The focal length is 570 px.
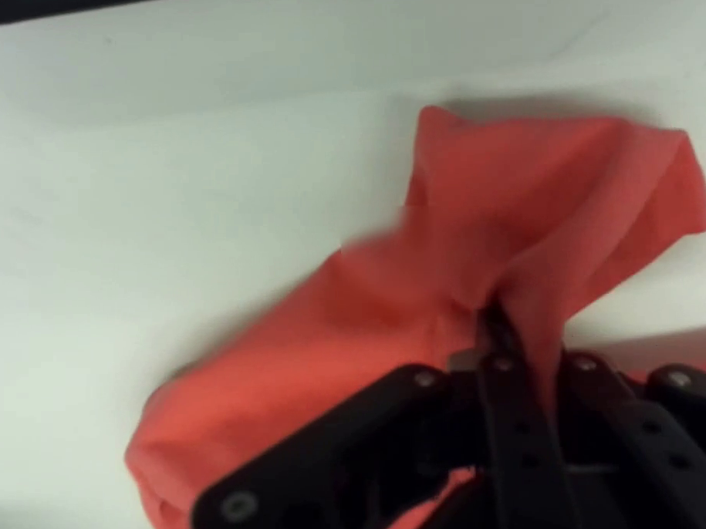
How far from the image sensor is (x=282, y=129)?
184 mm

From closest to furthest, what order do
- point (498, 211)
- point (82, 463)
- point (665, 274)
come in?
point (498, 211), point (665, 274), point (82, 463)

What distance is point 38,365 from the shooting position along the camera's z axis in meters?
0.234

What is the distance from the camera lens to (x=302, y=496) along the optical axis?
89 mm

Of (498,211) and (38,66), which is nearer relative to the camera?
(498,211)

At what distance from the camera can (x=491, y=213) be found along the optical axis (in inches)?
6.21

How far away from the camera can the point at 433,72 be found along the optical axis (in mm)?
170

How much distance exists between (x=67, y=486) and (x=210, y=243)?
13.6cm

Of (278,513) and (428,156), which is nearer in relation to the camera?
(278,513)

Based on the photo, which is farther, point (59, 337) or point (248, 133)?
point (59, 337)

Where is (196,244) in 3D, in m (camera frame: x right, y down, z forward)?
(-0.054, -0.007, 0.203)

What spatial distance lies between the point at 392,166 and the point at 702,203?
9.3 cm

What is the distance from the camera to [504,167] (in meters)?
0.155

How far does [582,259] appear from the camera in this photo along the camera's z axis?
0.461ft

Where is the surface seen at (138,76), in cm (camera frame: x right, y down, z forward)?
(-6.7, -5.9, 18.6)

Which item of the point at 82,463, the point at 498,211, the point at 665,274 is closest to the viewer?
the point at 498,211

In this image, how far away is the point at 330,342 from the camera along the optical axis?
7.32 inches

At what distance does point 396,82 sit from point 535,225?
0.061 meters

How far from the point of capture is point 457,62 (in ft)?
0.549

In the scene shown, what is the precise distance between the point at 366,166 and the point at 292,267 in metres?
0.045

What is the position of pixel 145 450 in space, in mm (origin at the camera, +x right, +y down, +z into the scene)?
(-74, 67, 209)

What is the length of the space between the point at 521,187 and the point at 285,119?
0.078m

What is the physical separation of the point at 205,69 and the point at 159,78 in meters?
0.016
